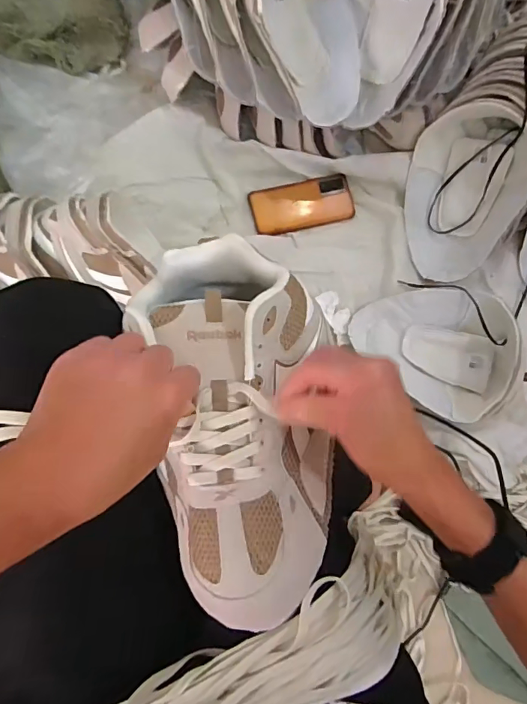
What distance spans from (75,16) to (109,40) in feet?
0.178

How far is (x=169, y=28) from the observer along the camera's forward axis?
27.06 inches

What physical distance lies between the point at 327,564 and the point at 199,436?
131mm

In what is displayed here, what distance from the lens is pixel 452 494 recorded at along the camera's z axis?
0.262 m

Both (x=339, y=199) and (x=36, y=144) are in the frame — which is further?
(x=339, y=199)

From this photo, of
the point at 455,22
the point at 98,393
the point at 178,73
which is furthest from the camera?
the point at 178,73

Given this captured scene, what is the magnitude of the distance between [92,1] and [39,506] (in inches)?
33.17

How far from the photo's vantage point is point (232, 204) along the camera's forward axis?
745 mm

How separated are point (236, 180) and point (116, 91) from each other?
0.243 metres

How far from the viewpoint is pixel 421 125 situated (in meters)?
0.677

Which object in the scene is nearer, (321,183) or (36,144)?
(36,144)

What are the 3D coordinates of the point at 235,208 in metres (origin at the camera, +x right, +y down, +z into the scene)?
(-0.038, -0.230, 0.746)

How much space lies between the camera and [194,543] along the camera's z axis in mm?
310

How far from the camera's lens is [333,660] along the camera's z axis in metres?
0.298

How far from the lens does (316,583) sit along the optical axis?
314 millimetres

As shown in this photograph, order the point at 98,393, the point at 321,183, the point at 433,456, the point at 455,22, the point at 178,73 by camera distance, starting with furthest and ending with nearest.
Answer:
1. the point at 321,183
2. the point at 178,73
3. the point at 455,22
4. the point at 433,456
5. the point at 98,393

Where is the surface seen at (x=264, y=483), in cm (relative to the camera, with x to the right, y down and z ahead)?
(0.3, 9.1, 31.5)

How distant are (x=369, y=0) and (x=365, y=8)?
0.011 m

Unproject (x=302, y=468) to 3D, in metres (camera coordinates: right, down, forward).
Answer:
(0.032, 0.087, 0.334)

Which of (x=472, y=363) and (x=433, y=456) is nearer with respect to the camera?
(x=433, y=456)

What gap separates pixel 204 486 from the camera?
12.20 inches

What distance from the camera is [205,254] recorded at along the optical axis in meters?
0.353

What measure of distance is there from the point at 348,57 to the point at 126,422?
2.038 feet
